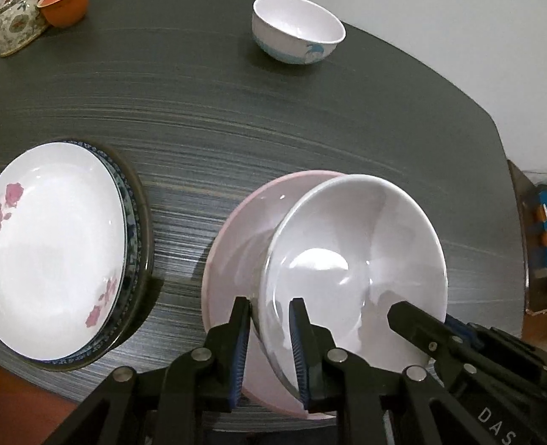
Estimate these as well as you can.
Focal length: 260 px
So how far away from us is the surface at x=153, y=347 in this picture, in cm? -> Approximately 17.3 cm.
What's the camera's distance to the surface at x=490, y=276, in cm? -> It's 31.2 cm away.
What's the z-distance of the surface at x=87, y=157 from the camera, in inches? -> Depth: 6.1 in.
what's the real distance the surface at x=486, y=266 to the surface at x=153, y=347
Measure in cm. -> Somewhere around 45.1 cm.
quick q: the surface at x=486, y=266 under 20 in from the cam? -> Yes.
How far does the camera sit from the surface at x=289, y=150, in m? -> Roughly 0.250 m from the viewpoint.
